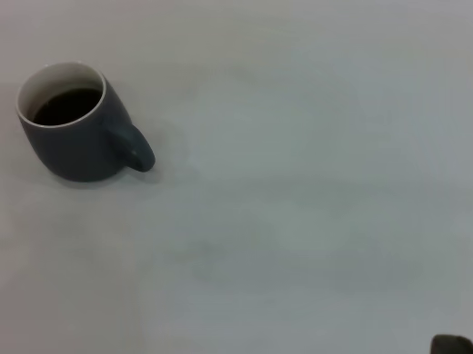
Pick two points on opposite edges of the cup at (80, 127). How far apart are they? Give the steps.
Physical size ≈ 9.6 cm
Opposite edges: (38, 155), (122, 102)
Size in pixels = sqrt((122 - 38)^2 + (155 - 102)^2) = 99 px
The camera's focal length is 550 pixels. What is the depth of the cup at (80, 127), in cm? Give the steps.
Distance from the camera = focal length * physical size / size in pixels = 550 * 9.6 / 99 = 53.3 cm
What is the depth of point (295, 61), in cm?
65.2
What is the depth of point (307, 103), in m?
0.619
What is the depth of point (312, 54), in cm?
65.8
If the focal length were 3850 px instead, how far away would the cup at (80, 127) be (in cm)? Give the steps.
Distance from the camera = focal length * physical size / size in pixels = 3850 * 9.6 / 99 = 373.3 cm
